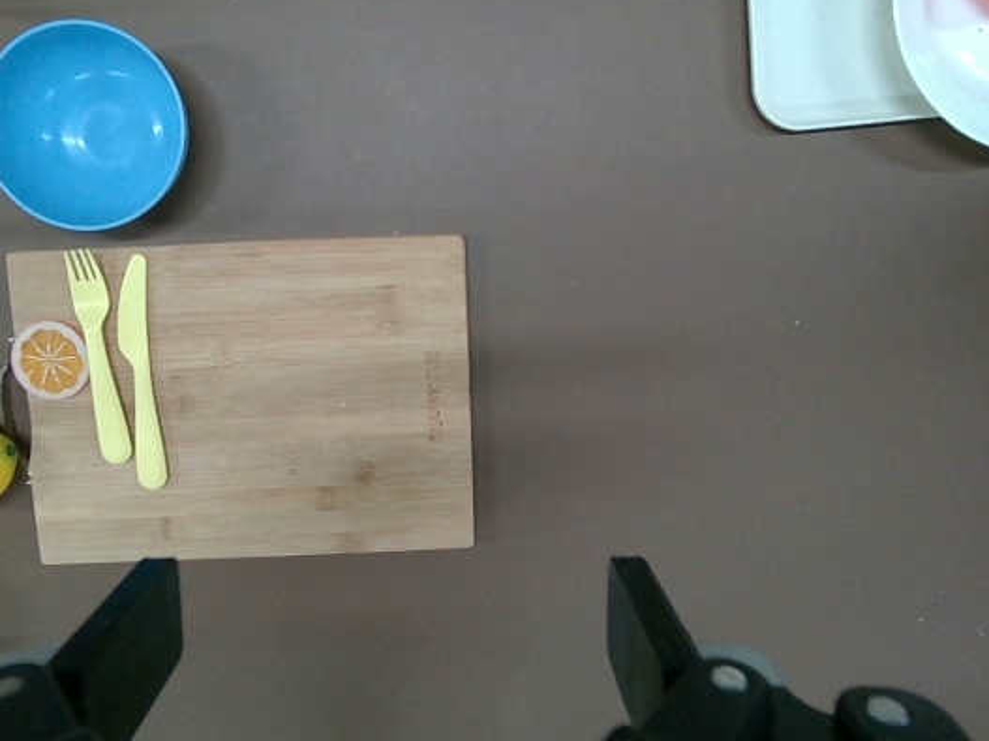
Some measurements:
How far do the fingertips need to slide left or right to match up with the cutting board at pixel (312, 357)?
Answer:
8.5cm left.
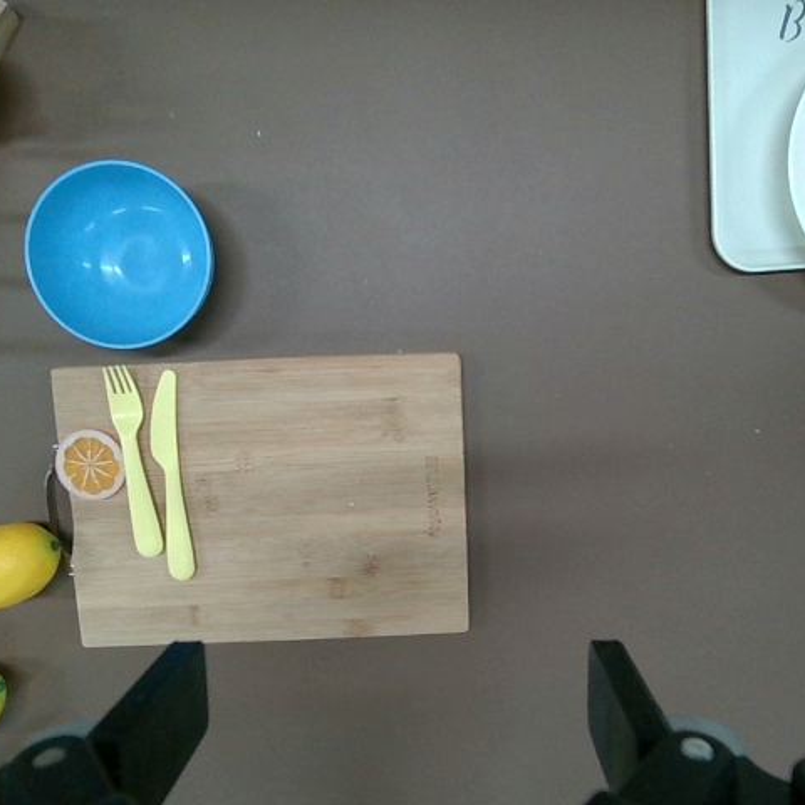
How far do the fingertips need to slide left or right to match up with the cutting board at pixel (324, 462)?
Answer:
8.5cm left.
